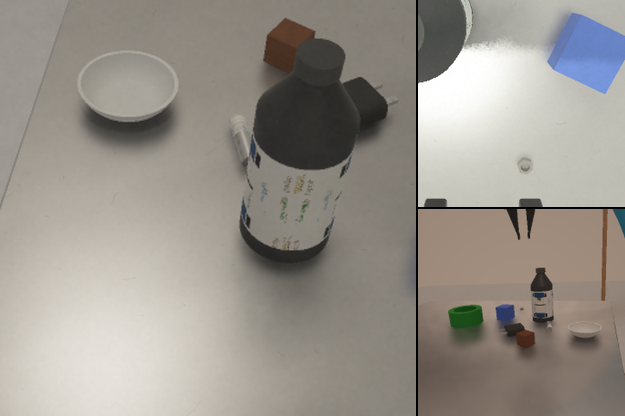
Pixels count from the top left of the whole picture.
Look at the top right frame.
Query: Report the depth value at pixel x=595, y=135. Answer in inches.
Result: 16.6 inches.
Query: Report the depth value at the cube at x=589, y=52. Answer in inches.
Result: 14.1 inches.
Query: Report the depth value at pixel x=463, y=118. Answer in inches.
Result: 16.1 inches.
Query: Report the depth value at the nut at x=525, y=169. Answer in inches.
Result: 16.6 inches.
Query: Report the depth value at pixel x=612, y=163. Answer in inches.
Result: 16.9 inches.
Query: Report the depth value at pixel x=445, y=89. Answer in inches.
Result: 15.9 inches.
